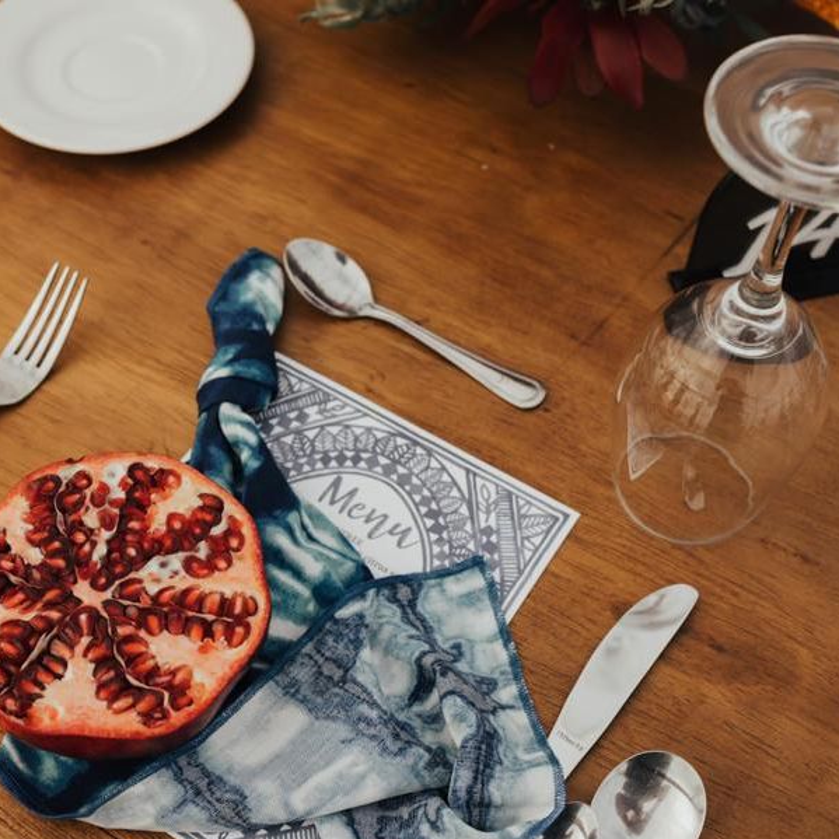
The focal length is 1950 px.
Operator: How far is the menu card from me, looking through this camera, in millimeters?
Robot: 810
Operator: From this vantage point, how far off is the silver spoon at (359, 300), in millimeters?
Robot: 880
Operator: Tell me how far into the scene the blue tie-dye napkin at (331, 675) sits, measured from the camera. (in millimeters)
Robot: 760
Operator: Give the depth of the halved pomegranate relative to the camera. (in millimeters)
Robot: 738
